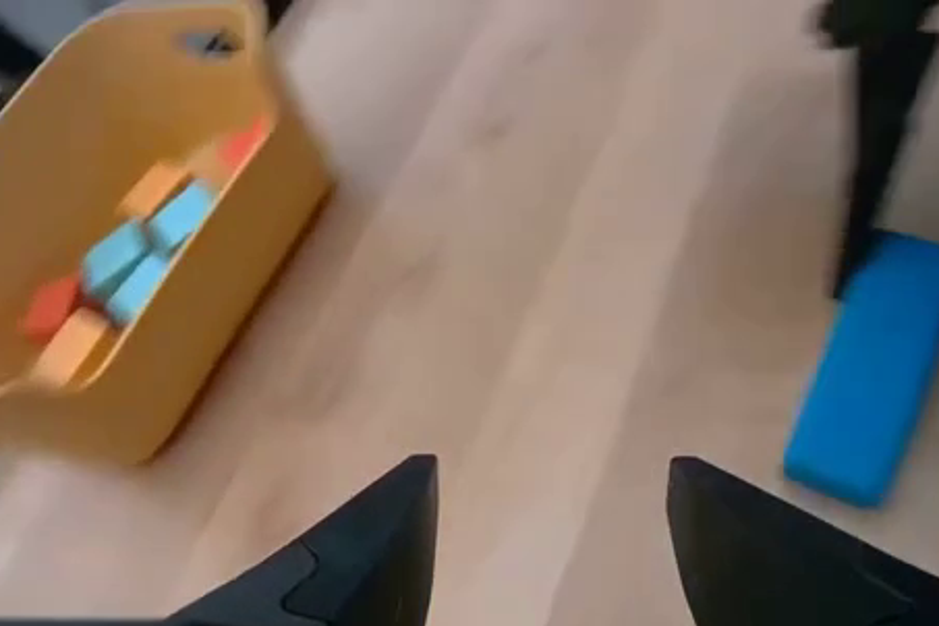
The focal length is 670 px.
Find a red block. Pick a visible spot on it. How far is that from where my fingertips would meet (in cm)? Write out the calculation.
Where the fingertips would meet: pixel (553, 498), depth ~ 11.0 cm
Red block: pixel (59, 297), depth ~ 30.9 cm
Ahead = object depth - fingertip depth = 30.9 - 11.0 = 19.9 cm
Right of the fingertips ~ -21.1 cm
Down from the fingertips ~ -5.8 cm
Straight-line distance = sqrt(ahead**2 + right**2 + down**2) = sqrt(19.9**2 + (-21.1)**2 + (-5.8)**2) = 29.6 cm
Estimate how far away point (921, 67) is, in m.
0.158
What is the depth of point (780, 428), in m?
0.195
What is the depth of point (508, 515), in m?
0.214
